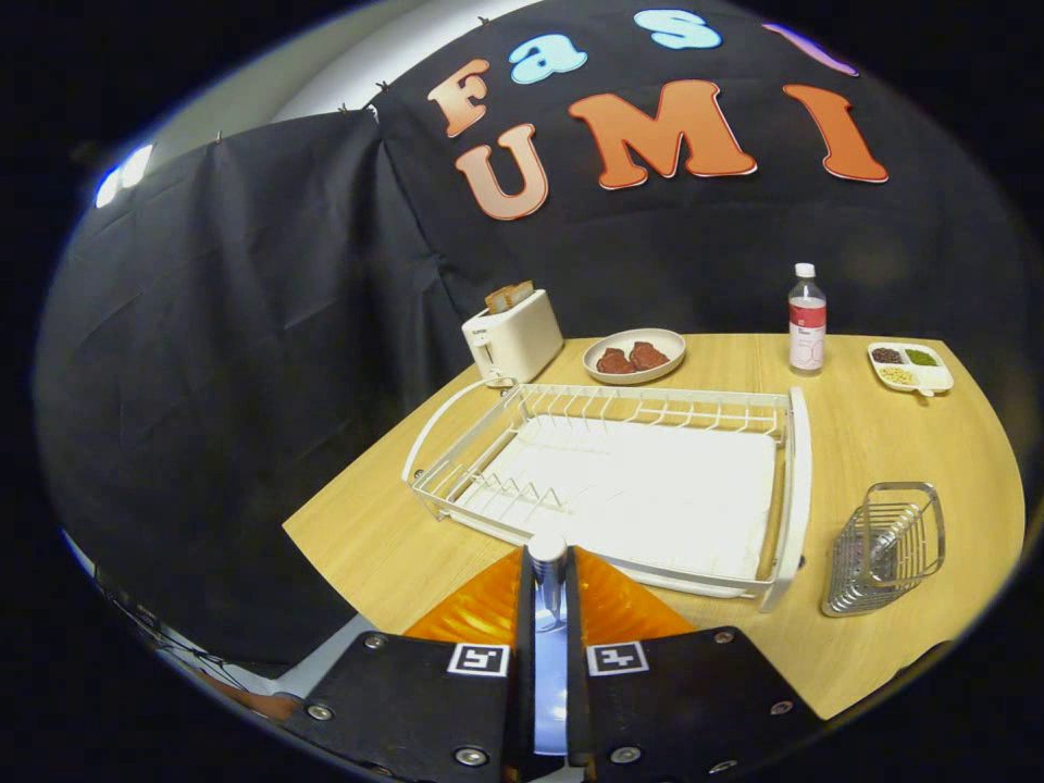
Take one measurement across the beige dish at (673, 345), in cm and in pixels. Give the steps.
True size ~ 19.6 cm
Edges: (583, 364), (685, 350)
Size in pixels = sqrt((685 - 583)**2 + (364 - 350)**2) = 103 px
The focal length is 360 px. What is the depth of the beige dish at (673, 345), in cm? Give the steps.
Depth = focal length * true size / size in pixels = 360 * 19.6 / 103 = 68.5 cm
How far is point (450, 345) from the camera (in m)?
1.084
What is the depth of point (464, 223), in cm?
87.7
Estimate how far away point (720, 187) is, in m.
0.511
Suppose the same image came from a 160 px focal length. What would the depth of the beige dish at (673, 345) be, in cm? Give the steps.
Depth = focal length * true size / size in pixels = 160 * 19.6 / 103 = 30.4 cm
